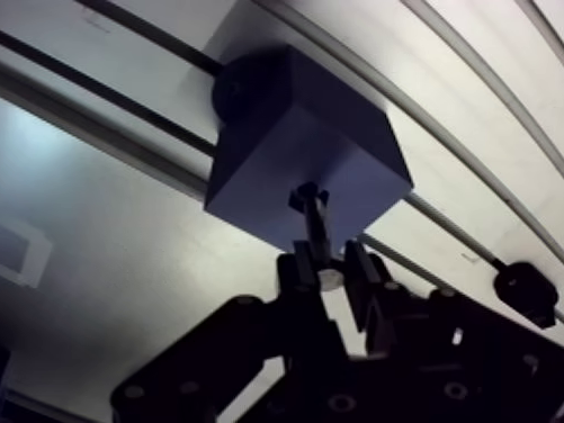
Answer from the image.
**Could you tell me whether the blue block seen at (x=304, y=134) would fit into a gap 200 mm wide?
[A] No [B] Yes**
B

**How far does the camera sit from the blue block seen at (x=304, y=134)?
[A] 375 mm [B] 261 mm [C] 126 mm [D] 181 mm**
D

